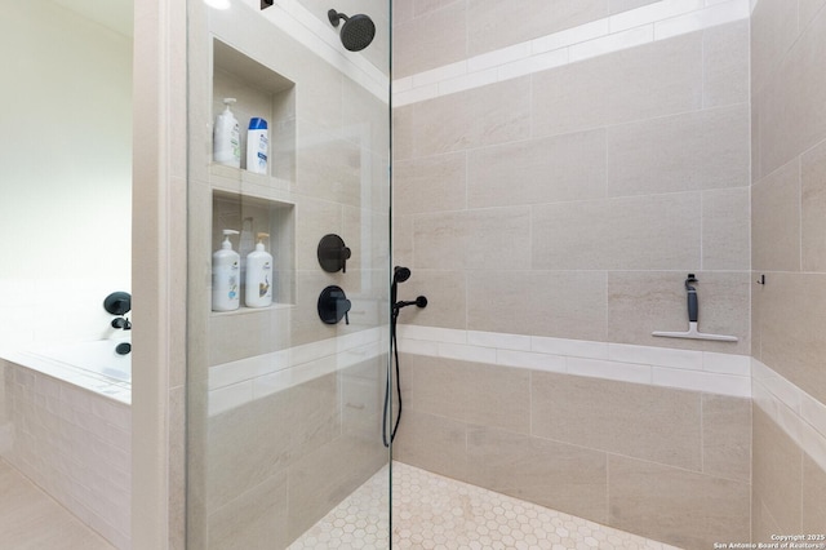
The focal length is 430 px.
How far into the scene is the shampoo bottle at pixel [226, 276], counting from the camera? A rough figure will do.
approx. 1.2 m
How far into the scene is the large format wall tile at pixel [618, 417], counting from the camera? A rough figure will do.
approx. 1.6 m
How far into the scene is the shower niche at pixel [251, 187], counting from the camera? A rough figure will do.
approx. 1.2 m
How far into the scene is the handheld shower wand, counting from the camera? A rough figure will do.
approx. 2.1 m
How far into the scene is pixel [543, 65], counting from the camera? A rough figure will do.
approx. 1.7 m
